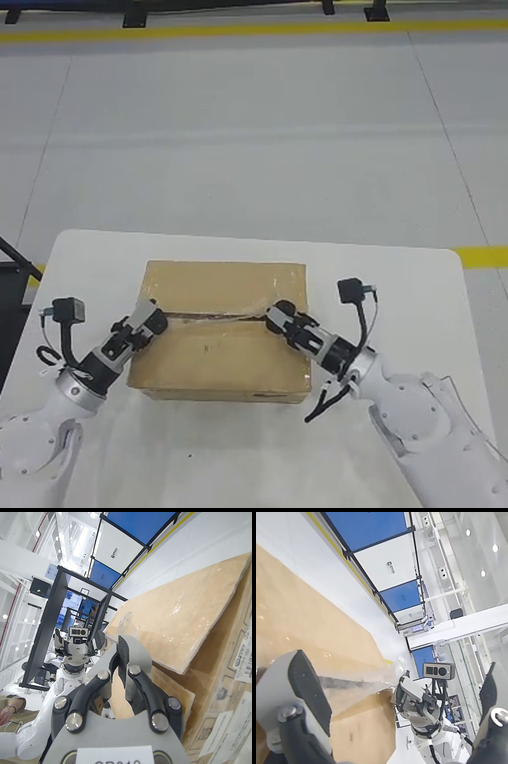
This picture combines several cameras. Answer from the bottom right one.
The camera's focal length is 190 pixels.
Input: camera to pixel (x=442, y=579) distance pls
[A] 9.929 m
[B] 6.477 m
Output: [B]
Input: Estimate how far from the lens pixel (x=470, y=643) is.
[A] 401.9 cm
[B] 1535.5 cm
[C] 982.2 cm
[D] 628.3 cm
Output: [D]
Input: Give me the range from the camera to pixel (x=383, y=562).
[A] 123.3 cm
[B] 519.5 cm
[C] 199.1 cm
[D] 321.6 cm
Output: [D]
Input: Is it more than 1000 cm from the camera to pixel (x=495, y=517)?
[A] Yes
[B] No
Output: [B]
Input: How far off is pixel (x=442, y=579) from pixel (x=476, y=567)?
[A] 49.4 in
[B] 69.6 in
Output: [A]
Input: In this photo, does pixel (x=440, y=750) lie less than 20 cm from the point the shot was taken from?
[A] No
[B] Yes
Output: [A]
